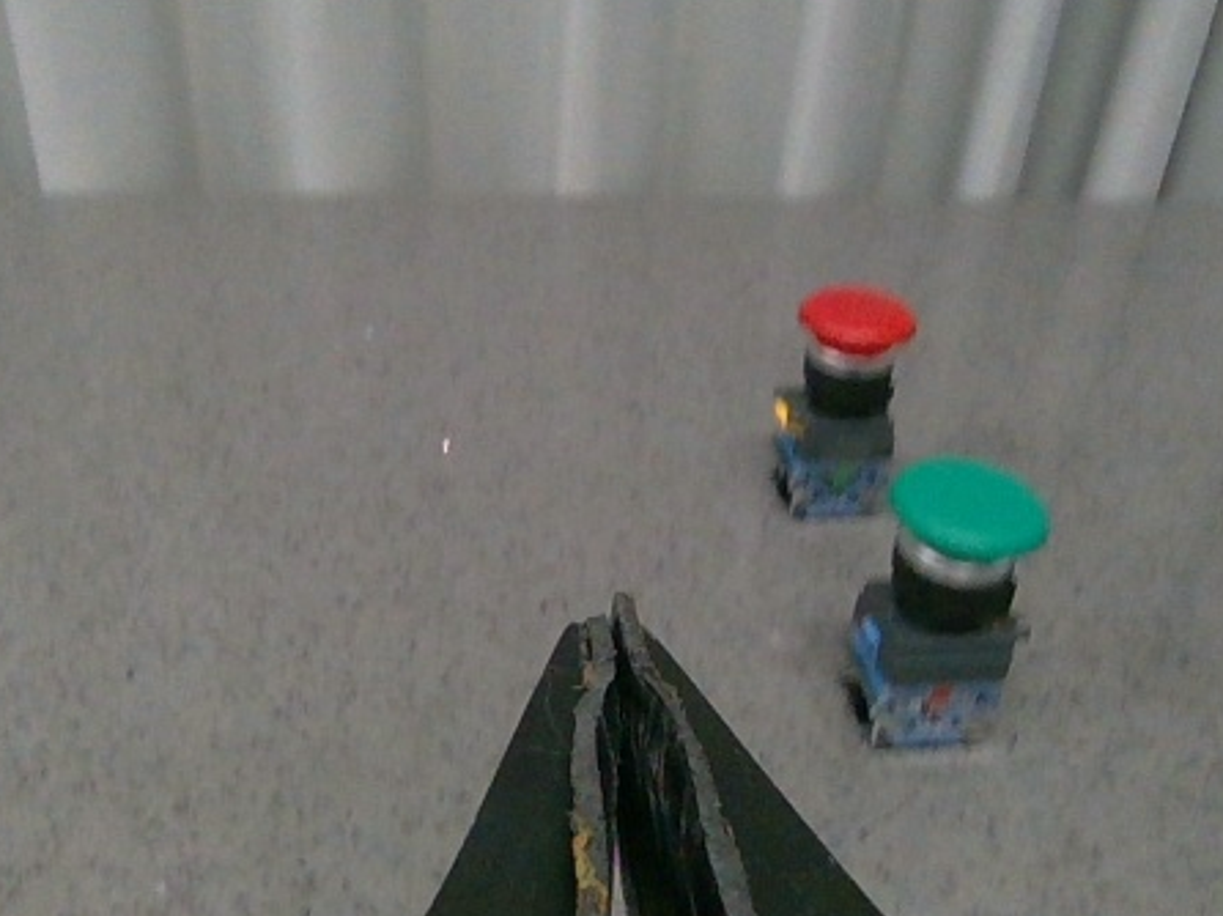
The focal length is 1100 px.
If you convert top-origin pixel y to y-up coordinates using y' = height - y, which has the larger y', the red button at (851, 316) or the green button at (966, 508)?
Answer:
the red button
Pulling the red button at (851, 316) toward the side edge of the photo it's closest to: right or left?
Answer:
right
